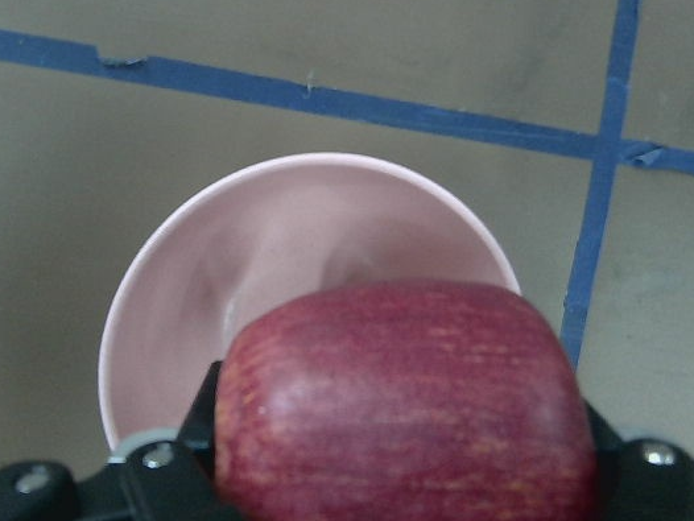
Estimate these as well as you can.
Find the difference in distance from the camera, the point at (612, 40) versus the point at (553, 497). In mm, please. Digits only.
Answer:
145
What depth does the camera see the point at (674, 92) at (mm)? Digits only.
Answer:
241
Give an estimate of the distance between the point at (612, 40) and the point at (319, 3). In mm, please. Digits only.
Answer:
112
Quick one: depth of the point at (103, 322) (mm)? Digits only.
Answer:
212
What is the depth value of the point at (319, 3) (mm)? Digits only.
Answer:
212
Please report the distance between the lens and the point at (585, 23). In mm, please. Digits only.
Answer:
230
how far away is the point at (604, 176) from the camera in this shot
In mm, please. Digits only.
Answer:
239
